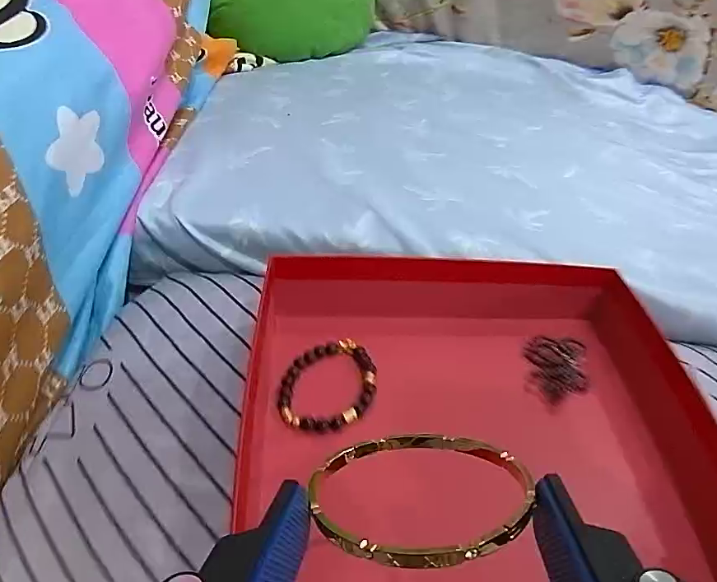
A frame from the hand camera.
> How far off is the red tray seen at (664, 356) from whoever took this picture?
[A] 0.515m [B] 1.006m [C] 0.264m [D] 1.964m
[C] 0.264m
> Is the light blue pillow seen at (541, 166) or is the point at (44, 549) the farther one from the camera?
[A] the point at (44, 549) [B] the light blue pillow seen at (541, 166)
[B] the light blue pillow seen at (541, 166)
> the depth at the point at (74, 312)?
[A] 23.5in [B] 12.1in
[B] 12.1in
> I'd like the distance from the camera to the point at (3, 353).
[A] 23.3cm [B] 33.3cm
[A] 23.3cm
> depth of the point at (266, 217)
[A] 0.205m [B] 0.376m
[B] 0.376m
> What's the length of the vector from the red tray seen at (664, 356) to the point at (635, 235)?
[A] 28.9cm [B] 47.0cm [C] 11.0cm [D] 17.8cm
[D] 17.8cm
